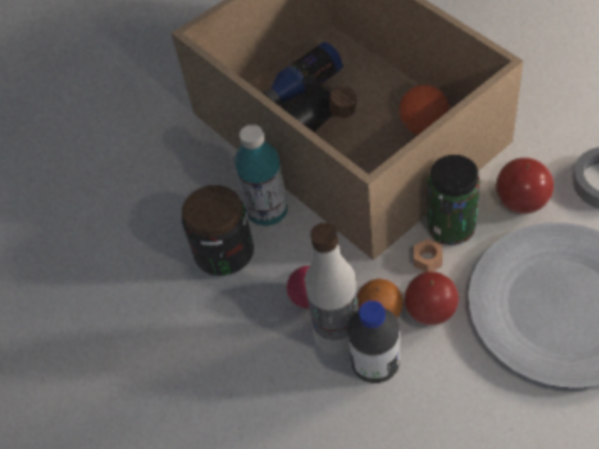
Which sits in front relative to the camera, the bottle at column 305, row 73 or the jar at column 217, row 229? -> jar
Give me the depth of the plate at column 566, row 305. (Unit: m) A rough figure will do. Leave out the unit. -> 1.2
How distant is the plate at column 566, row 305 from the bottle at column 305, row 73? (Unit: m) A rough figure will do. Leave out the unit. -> 0.5
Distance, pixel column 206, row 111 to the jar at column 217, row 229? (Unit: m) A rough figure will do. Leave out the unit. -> 0.3
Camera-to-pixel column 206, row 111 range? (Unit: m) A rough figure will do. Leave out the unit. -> 1.4
